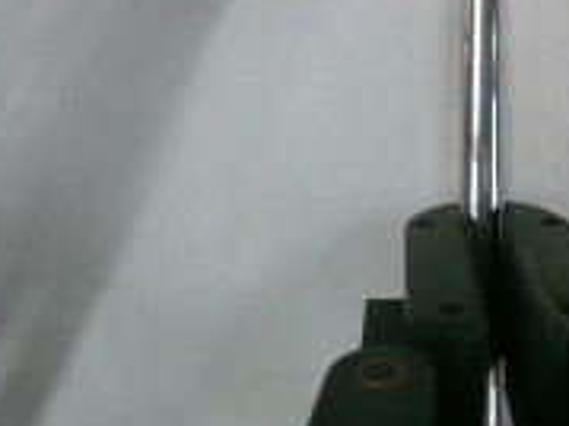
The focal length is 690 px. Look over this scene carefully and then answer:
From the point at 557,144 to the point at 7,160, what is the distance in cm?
9.0

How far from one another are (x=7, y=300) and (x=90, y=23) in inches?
1.87

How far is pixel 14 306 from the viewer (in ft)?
0.41

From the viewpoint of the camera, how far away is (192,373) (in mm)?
117

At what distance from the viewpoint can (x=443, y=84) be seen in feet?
0.35

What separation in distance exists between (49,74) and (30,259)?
3.0 centimetres

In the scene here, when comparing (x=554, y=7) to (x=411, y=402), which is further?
(x=554, y=7)

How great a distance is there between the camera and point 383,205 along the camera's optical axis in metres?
0.11

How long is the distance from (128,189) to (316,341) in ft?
0.13

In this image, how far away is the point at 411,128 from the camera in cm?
10.9

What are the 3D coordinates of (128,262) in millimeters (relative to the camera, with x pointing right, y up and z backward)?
(-24, -8, -120)

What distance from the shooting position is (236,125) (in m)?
0.12

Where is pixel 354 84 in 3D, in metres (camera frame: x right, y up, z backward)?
(0.012, 0.021, -0.112)

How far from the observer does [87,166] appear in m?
0.12

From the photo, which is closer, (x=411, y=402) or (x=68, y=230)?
(x=411, y=402)

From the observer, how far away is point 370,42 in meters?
0.11

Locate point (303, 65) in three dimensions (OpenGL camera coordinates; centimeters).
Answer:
(0.4, 2.4, -11.3)

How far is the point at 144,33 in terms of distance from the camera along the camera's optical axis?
119 millimetres

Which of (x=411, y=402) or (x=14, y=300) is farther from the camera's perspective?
(x=14, y=300)

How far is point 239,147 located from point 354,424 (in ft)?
0.21

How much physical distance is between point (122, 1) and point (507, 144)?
0.07 meters
